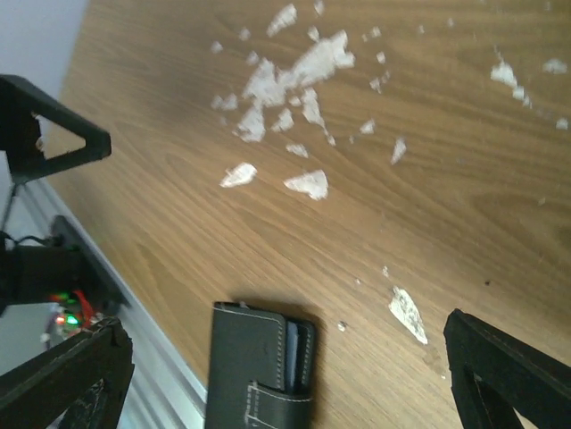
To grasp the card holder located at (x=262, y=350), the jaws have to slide left.
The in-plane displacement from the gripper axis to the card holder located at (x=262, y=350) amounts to 0.015 metres to the left and 0.090 metres down.
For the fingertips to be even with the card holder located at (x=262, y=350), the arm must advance 0.078 metres.
